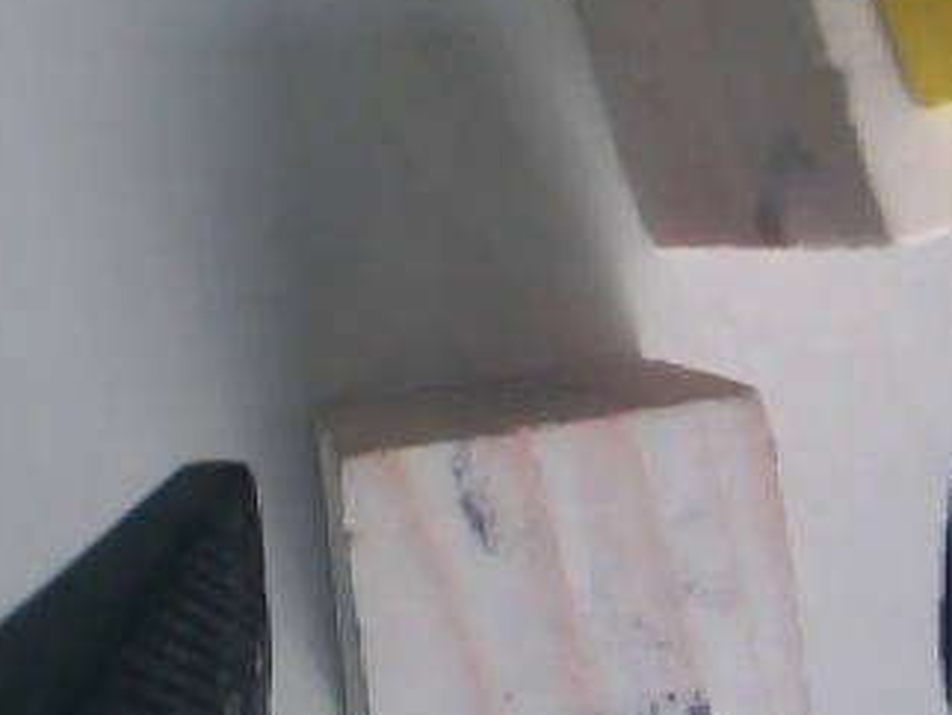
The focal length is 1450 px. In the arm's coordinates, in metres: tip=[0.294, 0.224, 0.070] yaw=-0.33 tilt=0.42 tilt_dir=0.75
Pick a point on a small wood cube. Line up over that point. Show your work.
Small wood cube: pixel (578, 701)
Going straight down, the gripper lands at: (538, 488)
Error right in the image ≈ 0.004 m
Error up in the image ≈ -0.022 m
Image right, in the arm's axes = (cos(yaw), sin(yaw)) = (cos(-0.33), sin(-0.33)) = (0.946, -0.324)
Image up, in the arm's axes = (-sin(yaw), cos(yaw)) = (0.324, 0.946)
Move = error right × image right + error up × image up = 0.004 × (0.946, -0.324) + (-0.022) × (0.324, 0.946) = (-0.003, -0.022) m
Goal = tip + move = (0.294, 0.224) + (-0.003, -0.022) = (0.291, 0.202) m
Length of the move = √((-0.003)² + (-0.022)²) = 0.022 m
Lined up before moving (within 0.02 m)? 0.022 ≥ 0.02, so no
